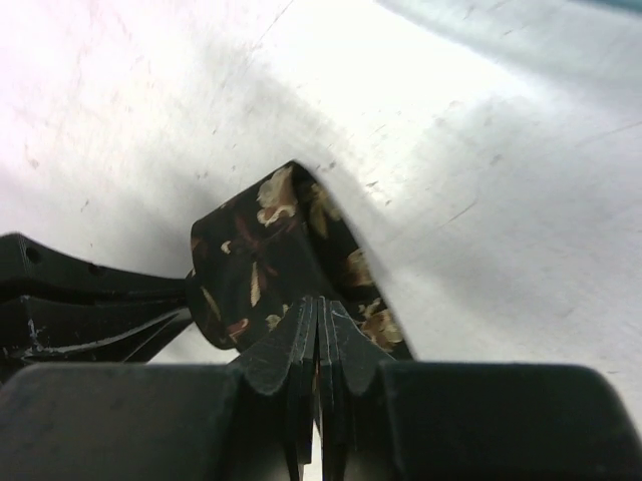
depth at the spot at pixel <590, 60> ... 156 millimetres
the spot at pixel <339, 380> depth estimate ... 72 millimetres
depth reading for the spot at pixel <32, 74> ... 259 millimetres
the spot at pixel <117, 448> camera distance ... 28 millimetres
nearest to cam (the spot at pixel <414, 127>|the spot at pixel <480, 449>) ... the spot at pixel <480, 449>
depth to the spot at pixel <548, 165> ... 171 millimetres
